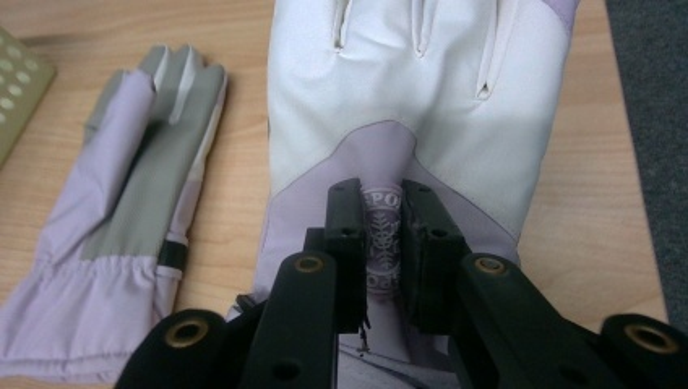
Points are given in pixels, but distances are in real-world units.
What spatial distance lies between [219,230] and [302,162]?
12.1 centimetres

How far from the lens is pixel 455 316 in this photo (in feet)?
0.25

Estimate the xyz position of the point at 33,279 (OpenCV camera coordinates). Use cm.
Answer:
(-19.1, 5.3, 21.5)

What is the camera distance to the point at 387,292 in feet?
0.31

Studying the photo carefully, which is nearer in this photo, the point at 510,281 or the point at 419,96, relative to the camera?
the point at 510,281

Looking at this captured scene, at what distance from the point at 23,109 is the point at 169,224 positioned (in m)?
0.24

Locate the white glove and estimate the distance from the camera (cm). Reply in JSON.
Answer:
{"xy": [414, 114], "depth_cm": 11.8}

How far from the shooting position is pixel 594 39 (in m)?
0.22

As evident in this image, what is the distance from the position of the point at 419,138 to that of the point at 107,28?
1.313ft

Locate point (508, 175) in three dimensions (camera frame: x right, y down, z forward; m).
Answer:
(0.056, -0.006, 0.120)

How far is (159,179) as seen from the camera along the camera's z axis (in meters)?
0.22

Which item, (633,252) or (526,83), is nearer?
(526,83)

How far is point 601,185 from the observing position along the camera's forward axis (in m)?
0.18

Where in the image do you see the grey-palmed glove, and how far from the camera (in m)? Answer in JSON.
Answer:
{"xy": [129, 211], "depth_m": 0.216}

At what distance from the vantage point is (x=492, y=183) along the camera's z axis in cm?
11.8

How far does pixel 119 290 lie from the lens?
19.0 centimetres

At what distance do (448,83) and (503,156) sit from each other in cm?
3.2

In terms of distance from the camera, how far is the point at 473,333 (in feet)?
0.23

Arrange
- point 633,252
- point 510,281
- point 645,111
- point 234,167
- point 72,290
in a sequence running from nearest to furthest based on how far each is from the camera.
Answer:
point 510,281 → point 633,252 → point 72,290 → point 234,167 → point 645,111

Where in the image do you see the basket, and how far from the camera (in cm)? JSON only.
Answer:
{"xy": [20, 89], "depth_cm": 32.2}
